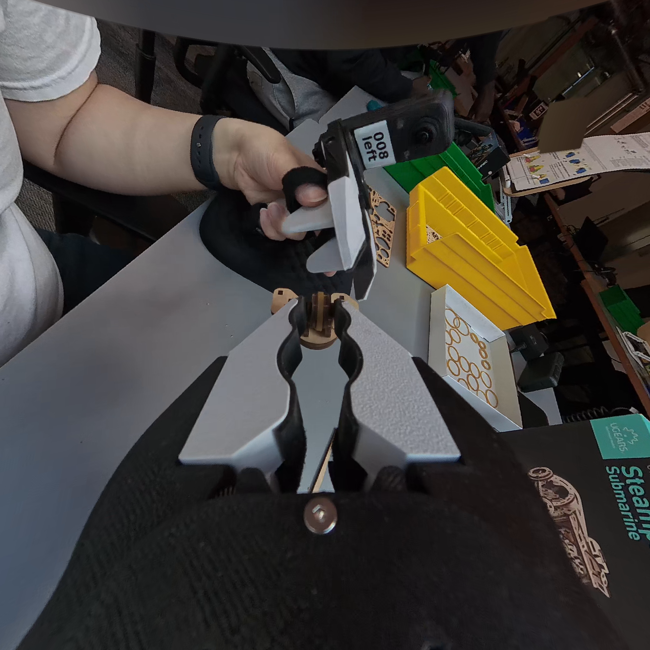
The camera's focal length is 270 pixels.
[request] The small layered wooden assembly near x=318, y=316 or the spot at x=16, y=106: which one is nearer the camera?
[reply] It looks like the small layered wooden assembly near x=318, y=316 is nearer.
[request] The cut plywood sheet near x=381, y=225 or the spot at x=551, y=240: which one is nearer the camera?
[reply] It looks like the cut plywood sheet near x=381, y=225 is nearer.
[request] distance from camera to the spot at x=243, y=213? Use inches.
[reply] The depth is 11.8 inches.
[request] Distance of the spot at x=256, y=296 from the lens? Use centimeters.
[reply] The spot at x=256, y=296 sits about 28.2 centimeters away.
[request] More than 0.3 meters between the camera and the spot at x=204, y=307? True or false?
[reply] false
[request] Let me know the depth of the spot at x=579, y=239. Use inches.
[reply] Looks like 81.4 inches.
